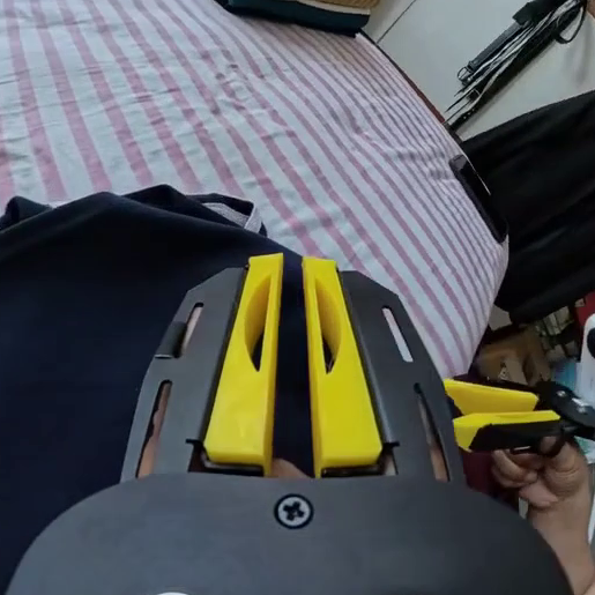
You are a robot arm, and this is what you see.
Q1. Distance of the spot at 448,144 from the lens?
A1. 709 mm.

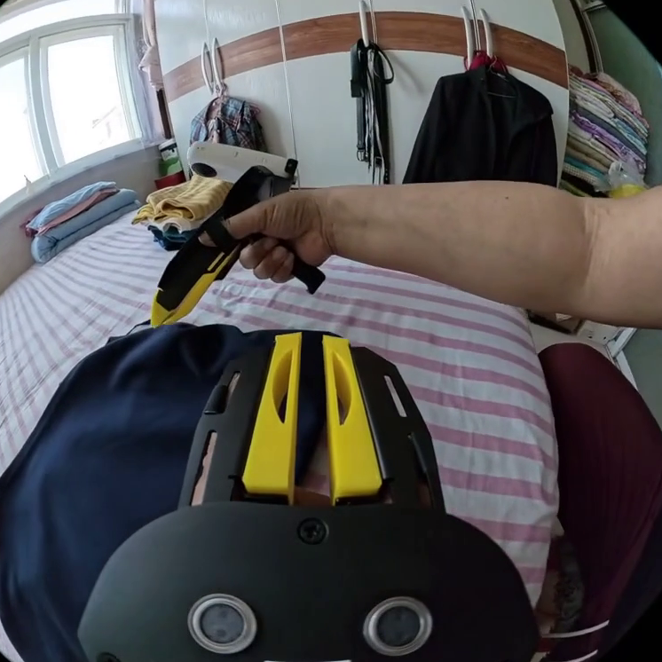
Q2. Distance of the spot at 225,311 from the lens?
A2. 389 mm.

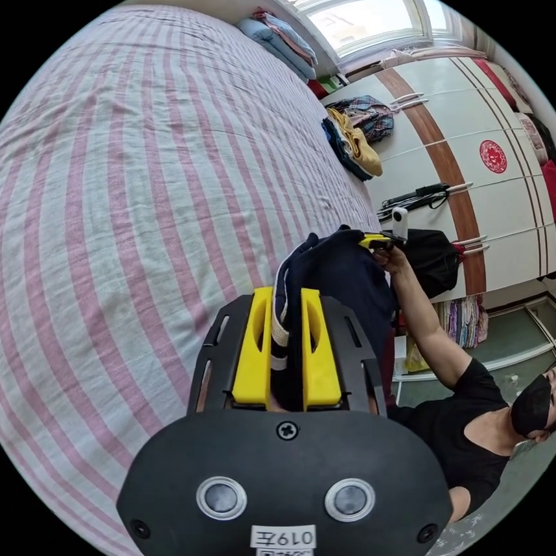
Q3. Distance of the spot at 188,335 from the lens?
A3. 144 mm.

